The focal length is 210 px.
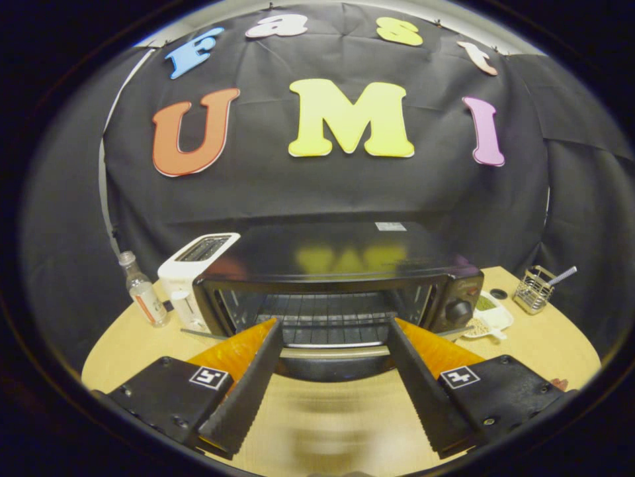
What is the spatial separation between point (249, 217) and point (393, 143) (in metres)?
0.467

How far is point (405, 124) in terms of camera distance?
0.495 metres

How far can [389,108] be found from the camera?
0.483m

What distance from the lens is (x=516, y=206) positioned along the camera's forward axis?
0.531 metres

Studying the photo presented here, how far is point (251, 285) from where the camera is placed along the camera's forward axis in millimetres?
197

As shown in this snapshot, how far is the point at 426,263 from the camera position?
0.702 ft

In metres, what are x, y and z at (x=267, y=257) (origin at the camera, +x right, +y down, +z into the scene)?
(-0.060, 0.025, 0.249)

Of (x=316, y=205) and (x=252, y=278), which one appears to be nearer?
(x=252, y=278)

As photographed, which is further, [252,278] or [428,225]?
[428,225]

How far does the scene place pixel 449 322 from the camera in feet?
0.653

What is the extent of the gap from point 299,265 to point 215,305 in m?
0.115

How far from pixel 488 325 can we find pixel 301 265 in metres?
0.384

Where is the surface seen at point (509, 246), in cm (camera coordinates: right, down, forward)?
(75.9, 3.4, 58.5)

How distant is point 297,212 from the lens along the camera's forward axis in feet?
1.856

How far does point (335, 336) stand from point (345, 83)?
719 millimetres

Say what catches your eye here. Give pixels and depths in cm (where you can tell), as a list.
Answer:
- toaster oven (331, 277): 19.7 cm
- wire rack (331, 318)
- white toaster (192, 277)
- wire holder (533, 289)
- white dish (490, 318): 29.3 cm
- small clear bottle (143, 295)

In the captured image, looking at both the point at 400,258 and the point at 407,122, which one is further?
the point at 407,122

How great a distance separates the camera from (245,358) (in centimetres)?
9.2
